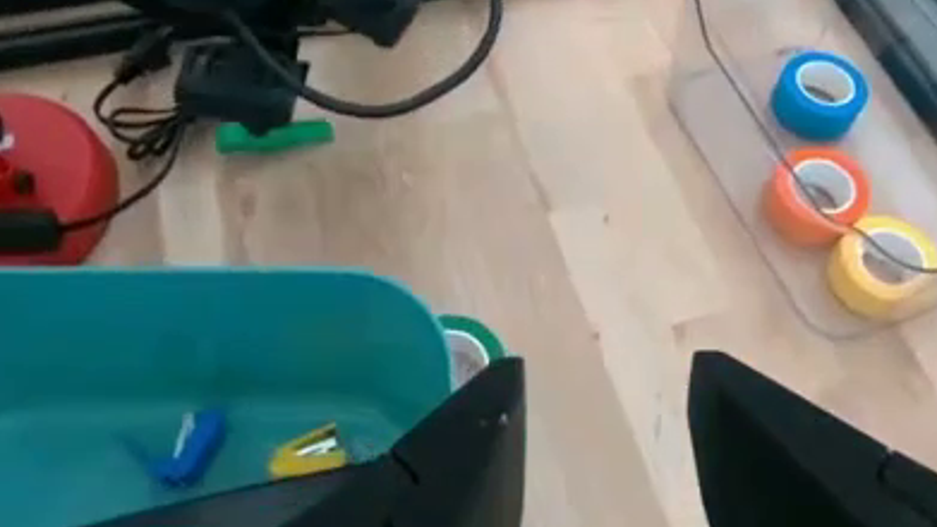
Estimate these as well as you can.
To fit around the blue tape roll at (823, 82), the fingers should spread 5.7 centimeters.
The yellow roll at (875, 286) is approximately 6.8 centimeters in width.
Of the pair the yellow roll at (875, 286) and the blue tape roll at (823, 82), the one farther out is the blue tape roll.
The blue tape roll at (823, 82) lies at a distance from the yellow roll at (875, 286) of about 17.0 centimeters.
